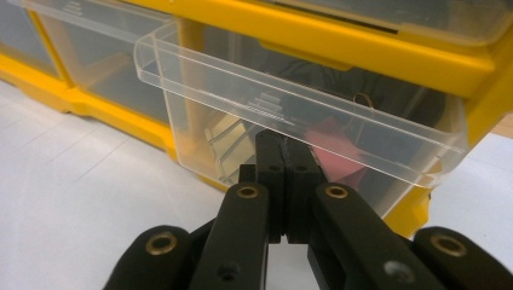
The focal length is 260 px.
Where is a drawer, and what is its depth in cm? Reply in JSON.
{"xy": [380, 125], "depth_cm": 7.2}
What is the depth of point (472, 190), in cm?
19.8
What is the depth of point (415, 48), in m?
0.084
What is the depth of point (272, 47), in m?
0.111
